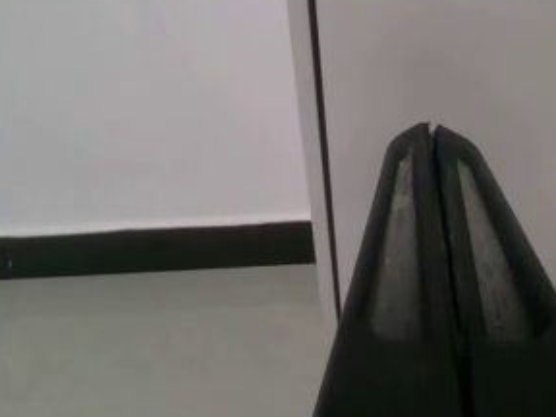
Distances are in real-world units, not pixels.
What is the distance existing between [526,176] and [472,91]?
0.07 m

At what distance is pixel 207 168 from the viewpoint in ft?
2.28

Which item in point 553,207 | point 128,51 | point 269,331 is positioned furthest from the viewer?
point 269,331

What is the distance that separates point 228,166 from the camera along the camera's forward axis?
690 mm

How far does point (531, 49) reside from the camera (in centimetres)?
27.2

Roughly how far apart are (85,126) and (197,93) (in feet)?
0.40

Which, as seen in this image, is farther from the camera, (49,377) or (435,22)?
(49,377)

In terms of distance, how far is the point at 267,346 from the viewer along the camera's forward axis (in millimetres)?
709

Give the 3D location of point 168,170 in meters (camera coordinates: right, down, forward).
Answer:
(-0.113, -0.041, 0.697)

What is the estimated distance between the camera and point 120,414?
0.69 m

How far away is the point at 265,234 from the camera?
29.28 inches

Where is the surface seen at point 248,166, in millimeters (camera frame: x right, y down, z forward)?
(-30, -45, 689)

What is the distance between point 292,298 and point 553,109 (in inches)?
19.28

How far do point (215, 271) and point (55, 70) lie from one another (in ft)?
0.95

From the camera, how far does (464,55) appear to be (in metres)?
0.28

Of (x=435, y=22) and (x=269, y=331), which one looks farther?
(x=269, y=331)

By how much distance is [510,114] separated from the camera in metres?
0.30

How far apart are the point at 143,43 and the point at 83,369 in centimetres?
35.8

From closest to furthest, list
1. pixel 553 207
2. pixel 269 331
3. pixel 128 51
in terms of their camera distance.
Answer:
pixel 553 207 < pixel 128 51 < pixel 269 331

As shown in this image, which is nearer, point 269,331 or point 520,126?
point 520,126

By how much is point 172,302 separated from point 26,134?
24.0cm

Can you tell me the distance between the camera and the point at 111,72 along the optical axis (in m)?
0.62

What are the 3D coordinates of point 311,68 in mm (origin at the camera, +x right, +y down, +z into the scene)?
(15, -62, 279)
